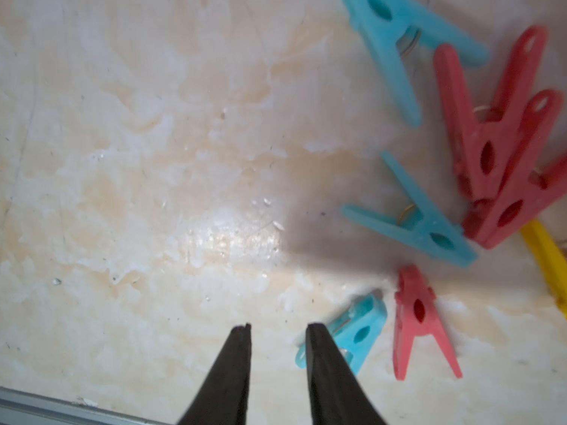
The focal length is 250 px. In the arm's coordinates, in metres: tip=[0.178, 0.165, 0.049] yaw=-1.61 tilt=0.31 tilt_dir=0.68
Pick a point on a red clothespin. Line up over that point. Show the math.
Red clothespin: pixel (417, 315)
Spot straight below the gripper: (300, 286)
Error right in the image ~ 0.055 m
Error up in the image ~ -0.004 m
Image right, in the arm's axes = (cos(yaw), sin(yaw)) = (cos(-1.61), sin(-1.61)) = (-0.039, -0.999)
Image up, in the arm's axes = (-sin(yaw), cos(yaw)) = (0.999, -0.039)
Move = error right * image right + error up * image up = 0.055 * (-0.039, -0.999) + (-0.004) * (0.999, -0.039) = (-0.006, -0.055) m
New position = tip + move = (0.178, 0.165) + (-0.006, -0.055) = (0.172, 0.110) m
Length of the move = sqrt((-0.006)**2 + (-0.055)**2) = 0.055 m
Lined up before moving (within 0.02 m)? 0.055 >= 0.02, so no
